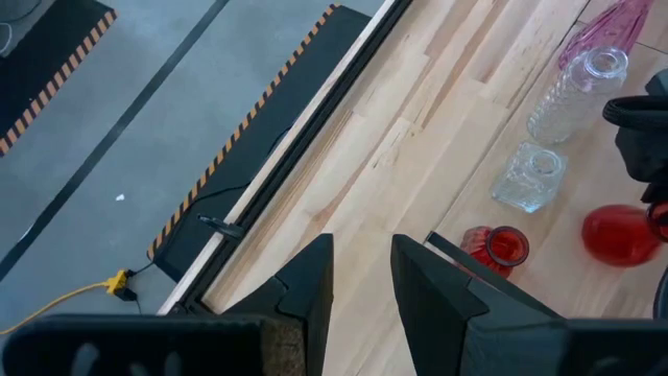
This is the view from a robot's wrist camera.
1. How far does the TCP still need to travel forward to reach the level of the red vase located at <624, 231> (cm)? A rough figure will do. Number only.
21
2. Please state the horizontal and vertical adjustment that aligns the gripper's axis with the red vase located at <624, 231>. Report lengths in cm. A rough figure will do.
29 to the right; 10 down
